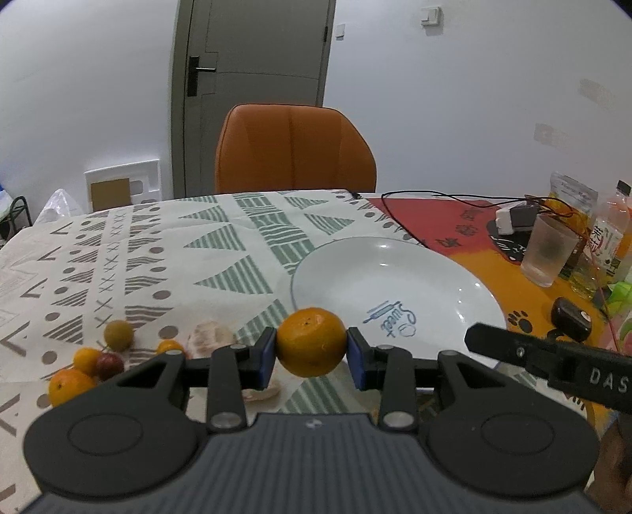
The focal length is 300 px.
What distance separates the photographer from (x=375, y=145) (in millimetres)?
1267

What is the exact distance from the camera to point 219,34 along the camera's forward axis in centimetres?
115.0

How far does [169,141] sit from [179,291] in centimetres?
146.4

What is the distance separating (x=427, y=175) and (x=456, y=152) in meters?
0.168

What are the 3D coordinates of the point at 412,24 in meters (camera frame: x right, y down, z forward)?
(0.401, -0.968, 0.838)

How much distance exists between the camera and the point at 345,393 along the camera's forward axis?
20.4 centimetres

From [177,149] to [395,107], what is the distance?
3.763 feet

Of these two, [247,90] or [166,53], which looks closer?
[166,53]

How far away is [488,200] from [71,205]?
6.101 feet

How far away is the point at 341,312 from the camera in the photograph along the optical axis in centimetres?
27.2

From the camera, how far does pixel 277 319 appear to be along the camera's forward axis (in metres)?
0.260

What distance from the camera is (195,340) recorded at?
20.7 cm

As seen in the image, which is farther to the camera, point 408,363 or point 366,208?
point 366,208

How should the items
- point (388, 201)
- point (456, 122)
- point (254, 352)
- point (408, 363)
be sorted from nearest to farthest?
point (408, 363) < point (254, 352) < point (388, 201) < point (456, 122)

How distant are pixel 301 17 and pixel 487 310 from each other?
5.877 feet

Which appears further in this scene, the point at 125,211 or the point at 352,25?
the point at 352,25

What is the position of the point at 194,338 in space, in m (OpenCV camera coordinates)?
(-0.092, 0.057, 0.210)

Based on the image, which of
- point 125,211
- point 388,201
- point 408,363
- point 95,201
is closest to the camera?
point 408,363

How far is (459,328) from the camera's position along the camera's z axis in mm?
265

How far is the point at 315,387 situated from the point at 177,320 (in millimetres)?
136

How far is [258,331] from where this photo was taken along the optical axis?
0.243 m

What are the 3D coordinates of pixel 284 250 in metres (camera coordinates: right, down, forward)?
(-0.035, -0.017, 0.362)

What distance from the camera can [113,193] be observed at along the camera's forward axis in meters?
1.318
